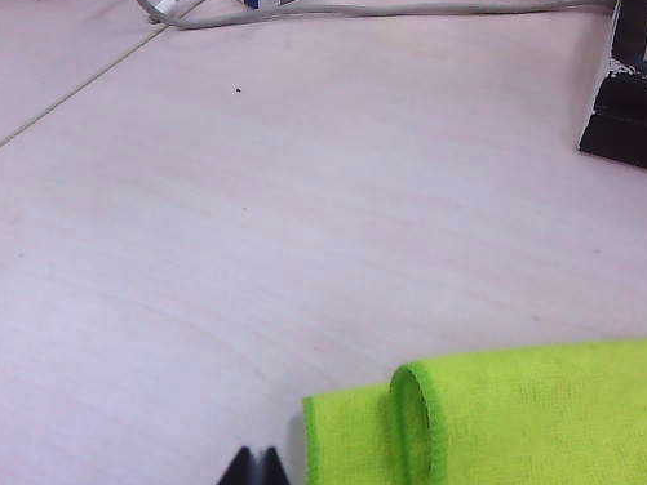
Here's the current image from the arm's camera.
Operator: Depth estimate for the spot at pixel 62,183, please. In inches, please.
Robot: 13.2 in
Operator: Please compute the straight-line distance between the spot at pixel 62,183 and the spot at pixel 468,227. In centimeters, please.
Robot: 23.0 cm
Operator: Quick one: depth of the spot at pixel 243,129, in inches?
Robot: 14.8 in
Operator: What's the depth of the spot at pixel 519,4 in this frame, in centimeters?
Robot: 50.7 cm
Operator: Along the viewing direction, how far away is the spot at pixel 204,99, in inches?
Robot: 15.7 in
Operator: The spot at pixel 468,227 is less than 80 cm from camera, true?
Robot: yes
